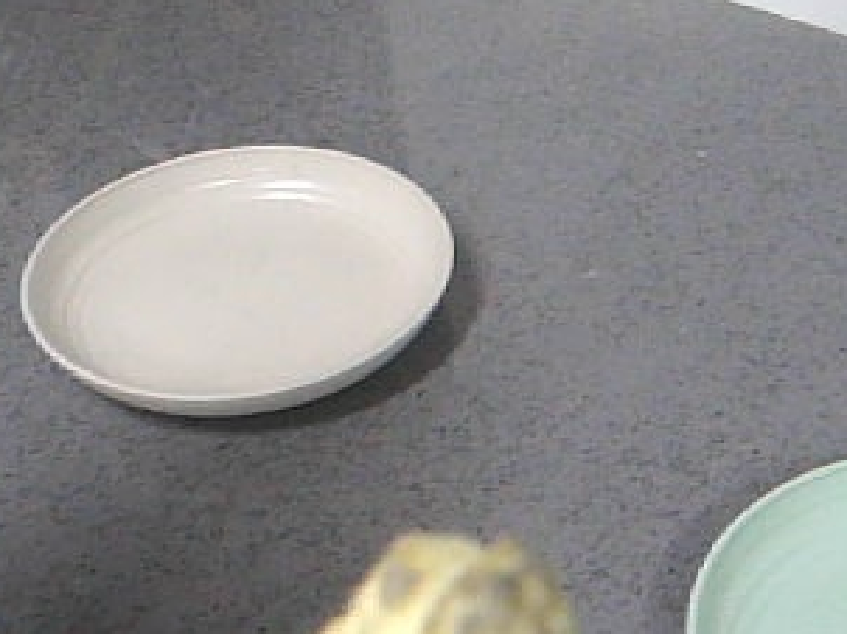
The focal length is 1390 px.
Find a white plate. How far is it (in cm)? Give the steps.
Location: (236, 279)
Endpoints: (23, 280), (444, 280)
Span in the image = 444 - 23 = 421 px
Physical span ≈ 19.3 cm
Distance = focal length · physical span / span in the image = 1390 · 19.3 / 421 = 63.7 cm
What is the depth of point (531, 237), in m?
0.68
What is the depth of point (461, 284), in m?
0.65
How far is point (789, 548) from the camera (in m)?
0.50
